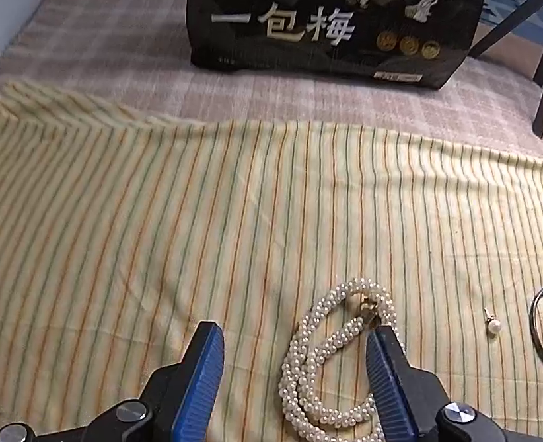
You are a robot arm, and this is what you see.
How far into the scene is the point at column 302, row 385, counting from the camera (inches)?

Approximately 7 in.

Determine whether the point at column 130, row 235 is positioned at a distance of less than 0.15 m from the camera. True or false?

false

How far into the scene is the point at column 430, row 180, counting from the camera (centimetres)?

Estimated at 27 cm.

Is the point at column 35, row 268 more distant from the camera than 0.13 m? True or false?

true

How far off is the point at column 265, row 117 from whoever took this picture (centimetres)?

It's about 29 cm away.

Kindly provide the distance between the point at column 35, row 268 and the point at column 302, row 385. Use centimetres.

They're about 16 cm apart.

